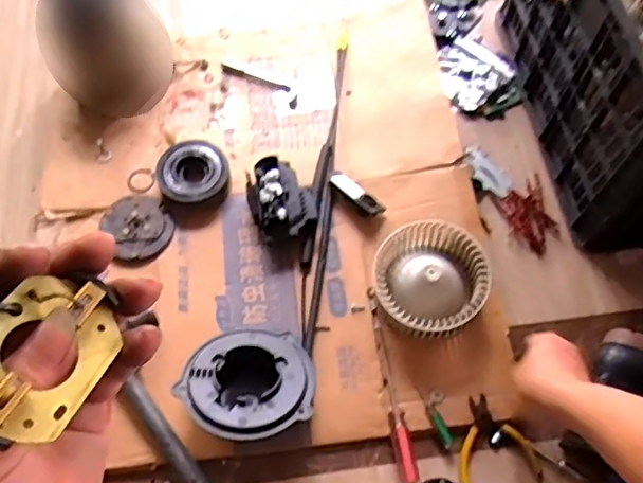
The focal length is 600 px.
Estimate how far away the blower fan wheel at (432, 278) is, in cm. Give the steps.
Opposite edges: (373, 278), (491, 278)
Real size ≈ 15.4 cm
Size in pixels = 491 - 373 = 118 px
Depth = focal length · real size / size in pixels = 600 · 15.4 / 118 = 78.3 cm
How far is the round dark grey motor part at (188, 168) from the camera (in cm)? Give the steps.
Opposite edges: (155, 172), (230, 172)
Real size ≈ 11.0 cm
Size in pixels = 230 - 155 = 75 px
Depth = focal length · real size / size in pixels = 600 · 11.0 / 75 = 88.0 cm
